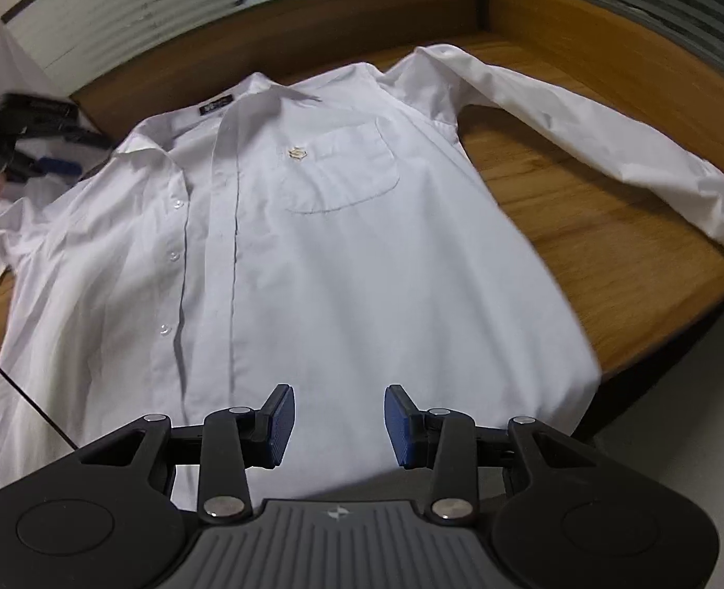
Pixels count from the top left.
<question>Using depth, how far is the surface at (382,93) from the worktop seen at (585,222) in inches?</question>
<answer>10.3</answer>
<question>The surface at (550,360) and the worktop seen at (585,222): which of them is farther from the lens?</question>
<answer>worktop seen at (585,222)</answer>
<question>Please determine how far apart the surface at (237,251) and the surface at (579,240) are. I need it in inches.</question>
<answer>10.7</answer>
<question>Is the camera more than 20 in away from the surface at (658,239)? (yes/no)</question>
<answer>No.</answer>
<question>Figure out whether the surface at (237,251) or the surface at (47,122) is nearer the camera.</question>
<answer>surface at (237,251)</answer>
